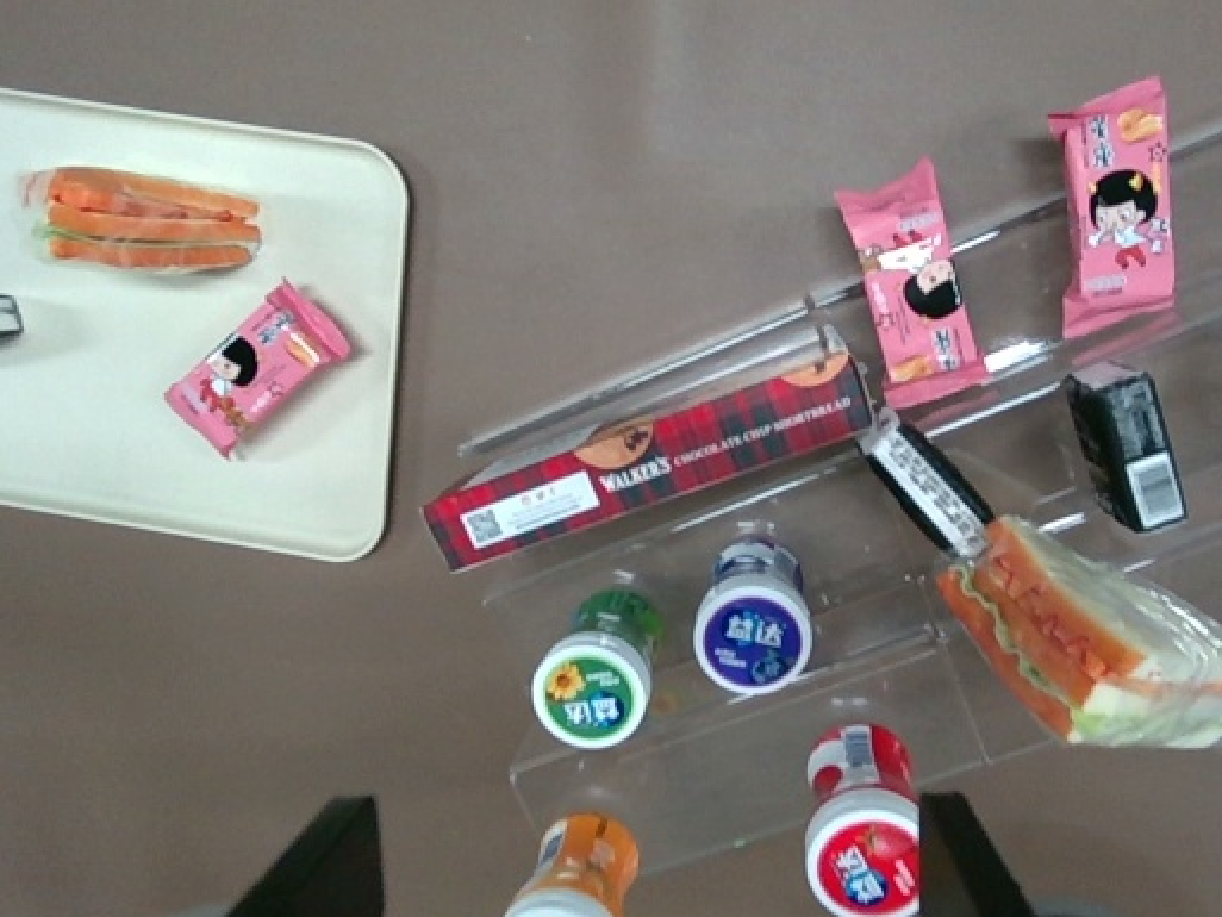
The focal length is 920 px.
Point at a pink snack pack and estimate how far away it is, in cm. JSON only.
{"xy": [1115, 139], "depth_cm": 46.2}
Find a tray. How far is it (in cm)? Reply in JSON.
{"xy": [55, 420], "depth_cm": 60.9}
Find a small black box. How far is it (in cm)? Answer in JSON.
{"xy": [1115, 403], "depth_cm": 41.3}
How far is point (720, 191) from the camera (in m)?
0.547
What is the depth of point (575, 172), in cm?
55.0
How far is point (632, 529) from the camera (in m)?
0.573
